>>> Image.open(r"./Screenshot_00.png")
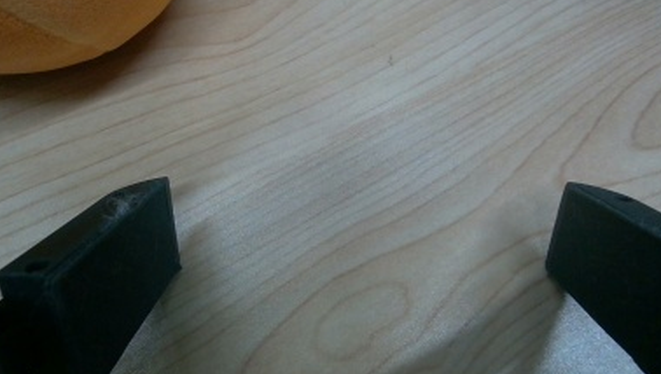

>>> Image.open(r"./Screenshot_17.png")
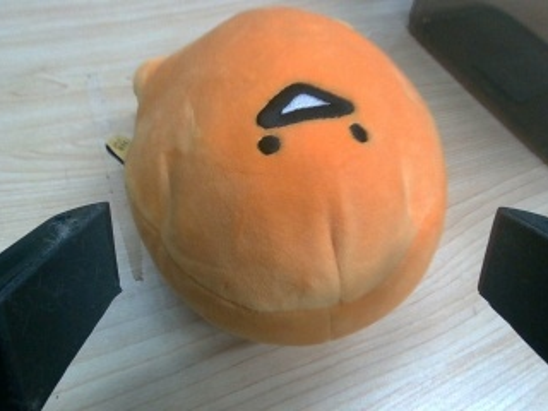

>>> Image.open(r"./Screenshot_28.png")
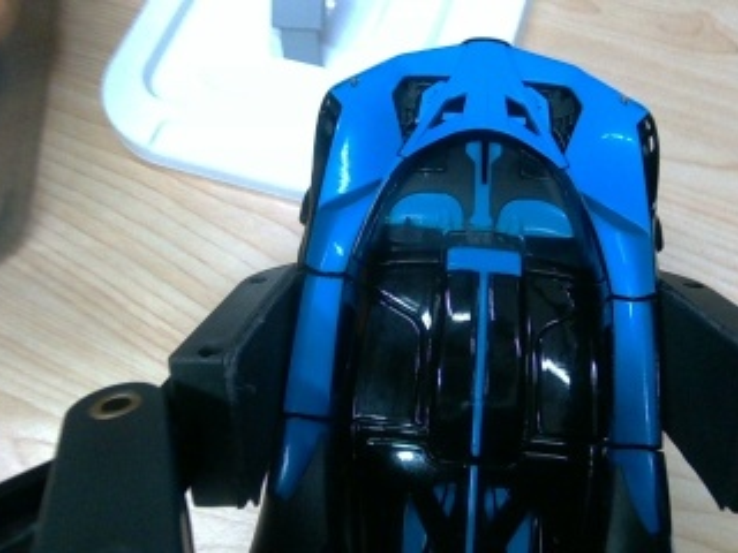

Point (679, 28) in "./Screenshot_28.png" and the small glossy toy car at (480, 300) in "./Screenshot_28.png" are 23.1 centimeters apart.
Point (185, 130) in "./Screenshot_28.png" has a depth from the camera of 22.2 centimeters.
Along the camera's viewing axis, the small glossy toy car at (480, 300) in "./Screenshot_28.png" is 8.0 centimeters out.
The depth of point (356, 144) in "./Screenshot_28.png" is 9.0 centimeters.
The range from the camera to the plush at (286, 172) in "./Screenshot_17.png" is 10.5 centimeters.
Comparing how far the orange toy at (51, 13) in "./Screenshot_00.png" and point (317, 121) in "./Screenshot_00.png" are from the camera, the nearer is the orange toy at (51, 13) in "./Screenshot_00.png".
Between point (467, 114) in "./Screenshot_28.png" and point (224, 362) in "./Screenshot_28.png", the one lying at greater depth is point (467, 114) in "./Screenshot_28.png".
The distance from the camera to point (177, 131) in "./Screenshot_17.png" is 12.1 centimeters.
